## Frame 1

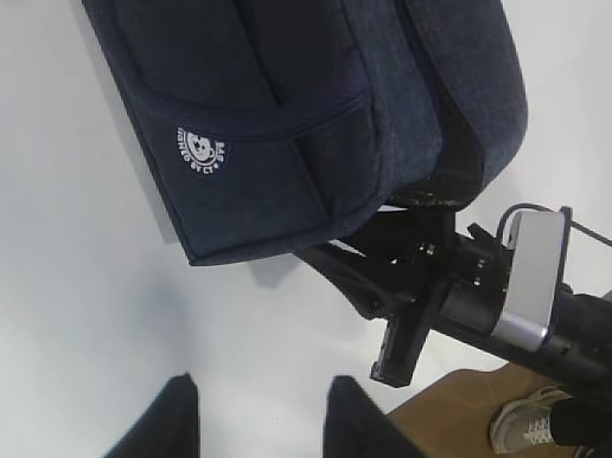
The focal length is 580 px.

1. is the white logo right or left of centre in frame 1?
Left.
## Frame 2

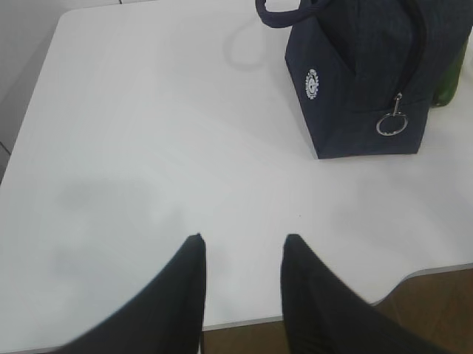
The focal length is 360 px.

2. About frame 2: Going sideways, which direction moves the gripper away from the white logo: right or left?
Left.
